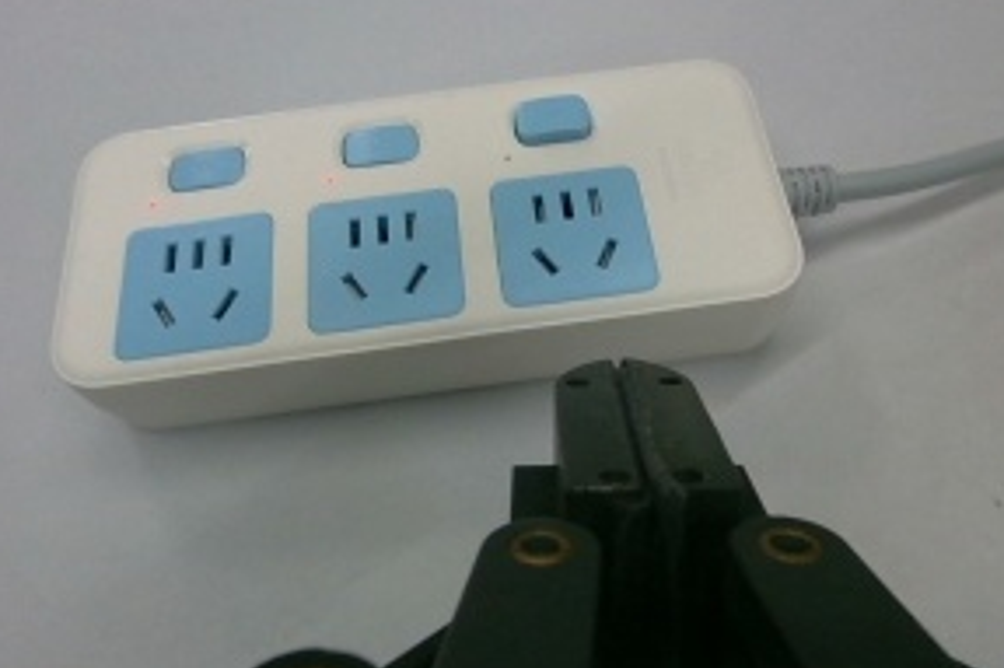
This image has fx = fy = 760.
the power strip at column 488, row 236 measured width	0.07 m
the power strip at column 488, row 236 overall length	0.16 m
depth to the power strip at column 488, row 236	0.17 m
